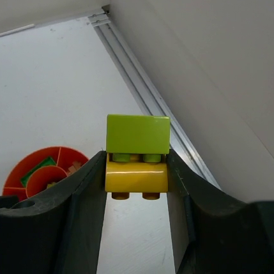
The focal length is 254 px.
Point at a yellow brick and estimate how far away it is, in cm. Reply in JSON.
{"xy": [135, 175], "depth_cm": 12.8}
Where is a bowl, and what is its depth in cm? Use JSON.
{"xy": [20, 172], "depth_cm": 41.8}
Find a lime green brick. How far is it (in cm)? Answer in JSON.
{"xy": [137, 135], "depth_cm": 13.1}
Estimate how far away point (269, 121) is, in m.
0.384
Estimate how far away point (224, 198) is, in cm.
7.7
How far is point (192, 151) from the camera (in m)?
0.567
